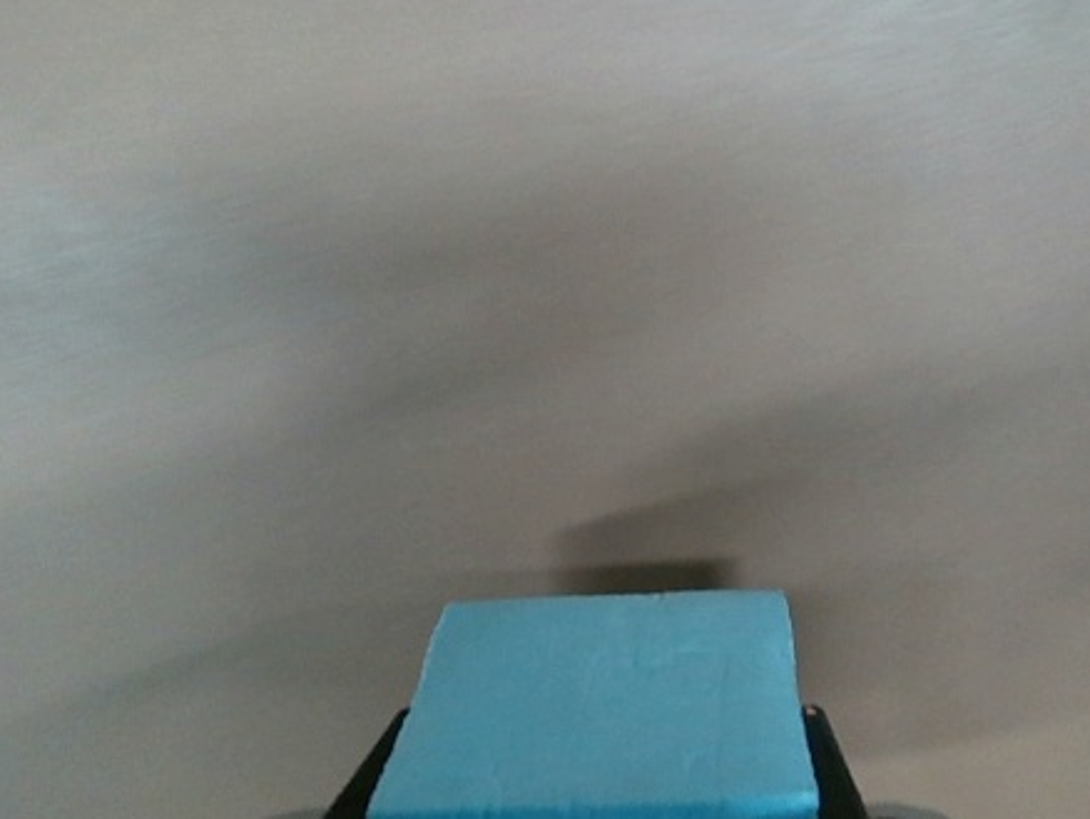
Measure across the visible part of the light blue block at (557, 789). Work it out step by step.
Physical size ≈ 5.6 cm
Endpoints: (377, 789), (815, 789)
Apparent size = 815 − 377 = 438 px
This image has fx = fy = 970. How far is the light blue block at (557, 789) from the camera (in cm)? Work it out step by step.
Distance = focal length × physical size / apparent size = 970 × 5.6 / 438 = 12.4 cm
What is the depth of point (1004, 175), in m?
0.175
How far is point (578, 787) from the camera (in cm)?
12.1
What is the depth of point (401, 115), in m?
0.173
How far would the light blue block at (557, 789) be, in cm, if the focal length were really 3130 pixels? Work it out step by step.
Distance = focal length × physical size / apparent size = 3130 × 5.6 / 438 = 40.0 cm
